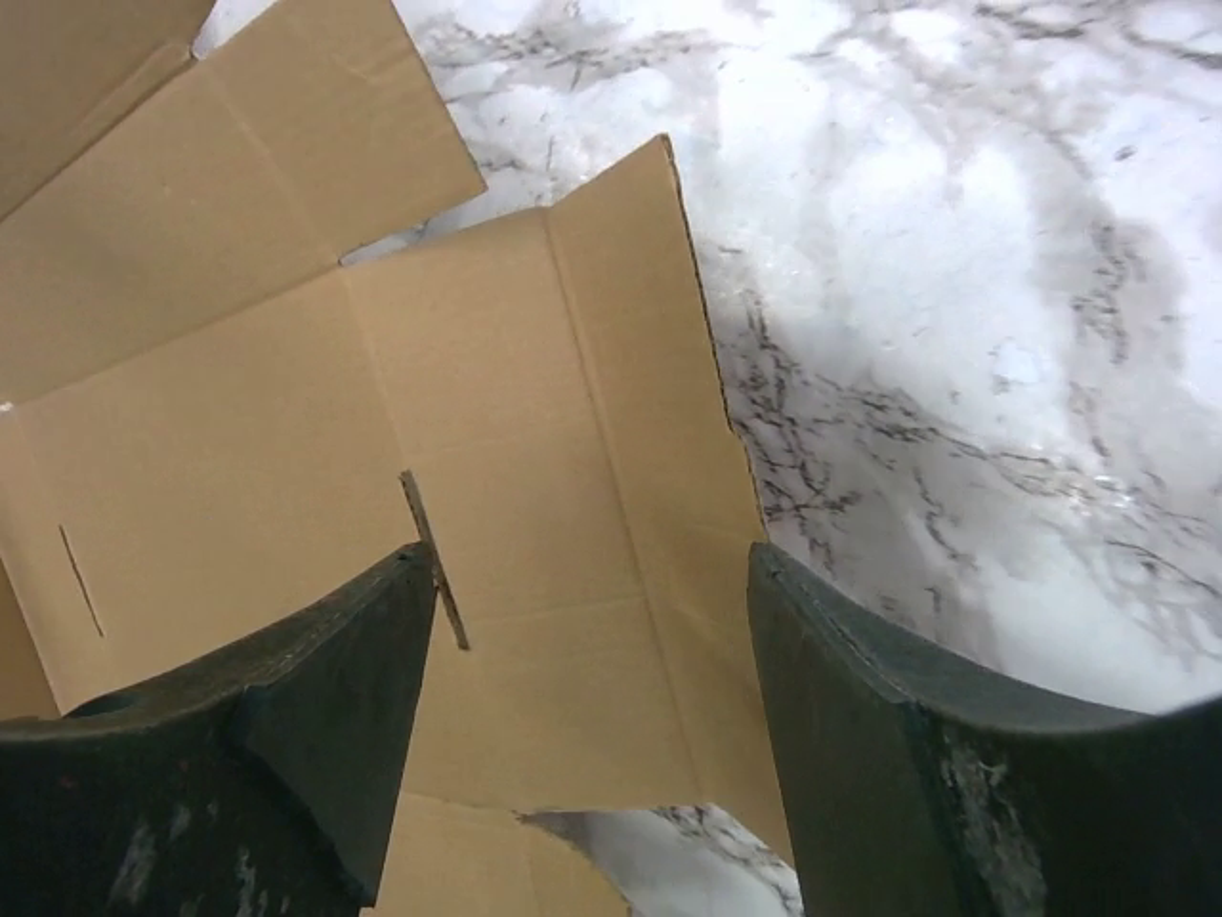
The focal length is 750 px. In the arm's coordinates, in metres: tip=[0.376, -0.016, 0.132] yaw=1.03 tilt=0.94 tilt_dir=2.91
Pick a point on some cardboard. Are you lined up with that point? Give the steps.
Cardboard: pixel (226, 392)
Going straight down, the gripper lands at: (664, 541)
Error right in the picture ≈ -0.169 m
Error up in the picture ≈ 0.048 m
Picture right, in the arm's axes = (cos(yaw), sin(yaw)) = (cos(1.03), sin(1.03)) = (0.515, 0.857)
Picture up, in the arm's axes = (-sin(yaw), cos(yaw)) = (-0.857, 0.515)
Move = error right × picture right + error up × picture up = -0.169 × (0.515, 0.857) + 0.048 × (-0.857, 0.515) = (-0.128, -0.120) m
New position = tip + move = (0.376, -0.016) + (-0.128, -0.120) = (0.248, -0.136) m
Distance to move = √((-0.128)² + (-0.120)²) = 0.175 m
Lined up (within 0.02 m)? 0.175 ≥ 0.02, so no
